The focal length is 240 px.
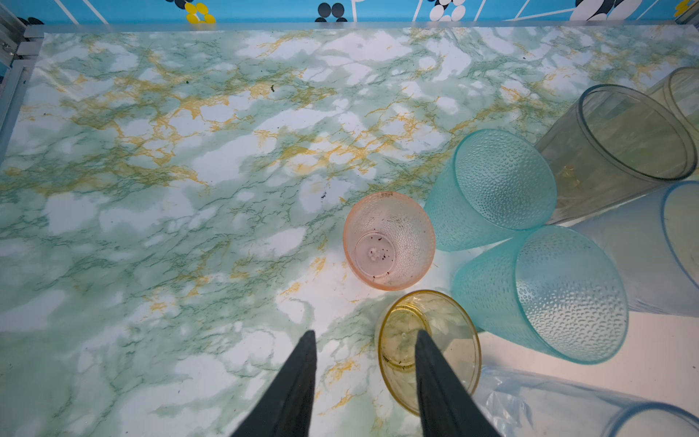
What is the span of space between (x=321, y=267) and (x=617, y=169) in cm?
24.6

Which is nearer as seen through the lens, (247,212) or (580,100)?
(580,100)

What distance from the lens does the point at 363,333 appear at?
0.783ft

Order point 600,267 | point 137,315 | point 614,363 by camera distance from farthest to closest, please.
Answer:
point 614,363 > point 137,315 > point 600,267

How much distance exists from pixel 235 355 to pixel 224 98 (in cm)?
27.2

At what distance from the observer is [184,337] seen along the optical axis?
220 millimetres

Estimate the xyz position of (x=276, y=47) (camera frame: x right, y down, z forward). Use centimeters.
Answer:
(-12.5, -20.4, 34.5)

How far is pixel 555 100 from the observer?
0.378 meters

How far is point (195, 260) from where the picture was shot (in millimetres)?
242

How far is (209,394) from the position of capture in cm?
20.8

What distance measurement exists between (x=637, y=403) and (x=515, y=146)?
15.2 cm

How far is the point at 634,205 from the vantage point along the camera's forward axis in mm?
174

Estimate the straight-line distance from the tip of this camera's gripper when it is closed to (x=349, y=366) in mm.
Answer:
163

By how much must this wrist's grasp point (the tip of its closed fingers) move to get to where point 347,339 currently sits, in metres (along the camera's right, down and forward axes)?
(-0.015, 0.072, 0.141)

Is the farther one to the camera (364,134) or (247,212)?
(364,134)

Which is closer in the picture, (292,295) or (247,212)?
(292,295)

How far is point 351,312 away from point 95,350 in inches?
8.67

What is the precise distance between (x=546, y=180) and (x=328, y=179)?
207 millimetres

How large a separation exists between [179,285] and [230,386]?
9.9 centimetres

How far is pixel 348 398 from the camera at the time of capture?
0.719 ft

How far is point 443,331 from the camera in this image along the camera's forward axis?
0.729 ft

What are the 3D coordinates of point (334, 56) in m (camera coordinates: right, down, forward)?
(-0.044, -0.197, 0.353)

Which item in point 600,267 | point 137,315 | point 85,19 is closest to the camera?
point 600,267

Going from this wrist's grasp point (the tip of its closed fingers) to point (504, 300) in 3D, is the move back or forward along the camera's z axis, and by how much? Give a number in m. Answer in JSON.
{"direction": "forward", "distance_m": 0.068}

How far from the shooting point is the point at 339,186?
287 mm

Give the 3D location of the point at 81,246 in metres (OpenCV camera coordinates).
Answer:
(-0.271, 0.039, 0.234)

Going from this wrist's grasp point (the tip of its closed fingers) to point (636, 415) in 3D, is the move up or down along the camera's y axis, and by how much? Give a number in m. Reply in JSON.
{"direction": "down", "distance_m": 0.042}
